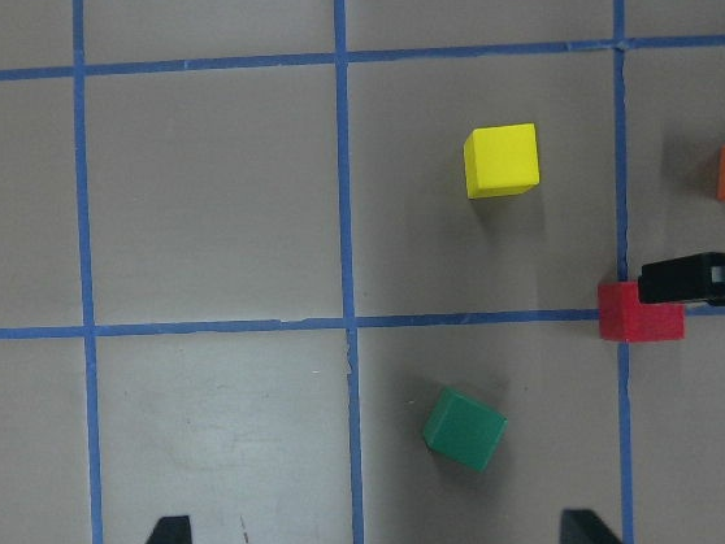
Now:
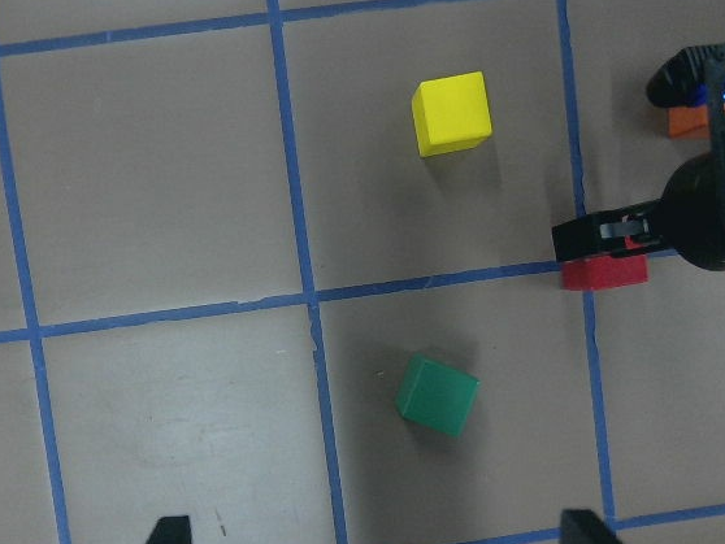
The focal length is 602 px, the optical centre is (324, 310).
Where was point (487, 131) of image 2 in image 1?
[535, 180]
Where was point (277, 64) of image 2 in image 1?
[339, 101]
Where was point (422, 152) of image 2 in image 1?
[470, 194]
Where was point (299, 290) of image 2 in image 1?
[340, 314]
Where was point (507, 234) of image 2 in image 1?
[547, 279]
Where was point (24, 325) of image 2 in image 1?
[81, 323]
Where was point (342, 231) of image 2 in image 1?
[386, 263]
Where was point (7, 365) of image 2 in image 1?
[62, 359]
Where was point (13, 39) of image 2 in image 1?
[100, 60]
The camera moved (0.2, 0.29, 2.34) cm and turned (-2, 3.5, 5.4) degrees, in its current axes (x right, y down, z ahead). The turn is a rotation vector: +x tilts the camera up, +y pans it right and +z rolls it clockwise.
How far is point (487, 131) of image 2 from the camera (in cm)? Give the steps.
Match in image 1: (535, 180)
Lens distortion: small
Corrected for the turn = (535, 180) rotated by (2, -3.5, -5.4) degrees = (482, 143)
Shift in y = 143 - 131 = 12 px
Pixels from centre = 143 - 310 = -167 px
Depth = (focal length * move down - pixels from centre * move ahead) / shift = (602 * 0.29 - (-167) * 2.34) / 12 = (174.58 - (-390.78)) / 12 = 565.36 / 12 = 47.1 cm
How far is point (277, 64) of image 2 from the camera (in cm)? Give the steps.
Match in image 1: (339, 101)
Lens distortion: small
Corrected for the turn = (339, 101) rotated by (2, -3.5, -5.4) degrees = (281, 78)
Shift in y = 78 - 64 = 14 px
Pixels from centre = 78 - 310 = -232 px
Depth = (focal length * move down - pixels from centre * move ahead) / shift = (602 * 0.29 - (-232) * 2.34) / 14 = (174.58 - (-542.88)) / 14 = 717.46 / 14 = 51.2 cm
